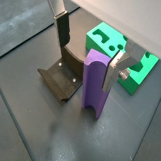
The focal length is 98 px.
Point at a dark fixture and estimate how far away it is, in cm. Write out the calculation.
Pixel: (60, 79)
Edge pixels: (55, 63), (78, 88)
Size in the image = sqrt((78 - 55)^2 + (88 - 63)^2) = 34 px
Actual size ≈ 11.7 cm
Distance = focal length * actual size / size in the image = 98 * 11.7 / 34 = 33.7 cm
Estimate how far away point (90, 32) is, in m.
0.383
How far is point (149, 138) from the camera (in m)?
0.249
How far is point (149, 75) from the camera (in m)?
0.355
